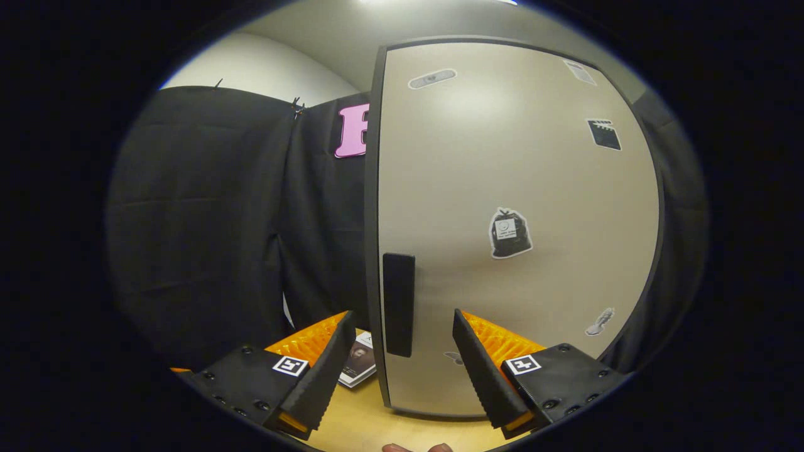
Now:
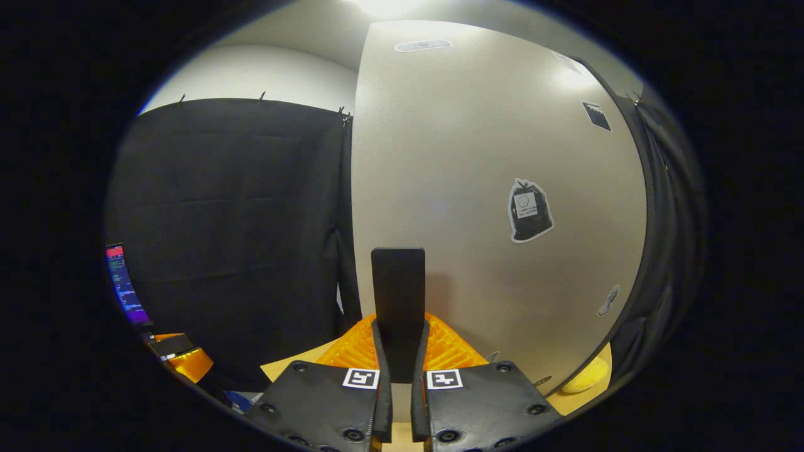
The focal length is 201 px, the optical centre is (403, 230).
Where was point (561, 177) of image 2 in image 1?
[531, 204]
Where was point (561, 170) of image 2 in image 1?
[531, 197]
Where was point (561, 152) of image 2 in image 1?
[533, 181]
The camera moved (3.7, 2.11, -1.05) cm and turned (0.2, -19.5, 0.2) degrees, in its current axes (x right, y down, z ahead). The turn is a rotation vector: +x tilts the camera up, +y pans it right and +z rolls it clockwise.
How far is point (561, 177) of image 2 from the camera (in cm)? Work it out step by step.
Match in image 1: (531, 204)
Lens distortion: too large to triangulate
Depth by eye ≈ 12.4 cm
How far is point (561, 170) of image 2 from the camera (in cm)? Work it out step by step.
Match in image 1: (531, 197)
Lens distortion: too large to triangulate
Depth by eye ≈ 12.3 cm
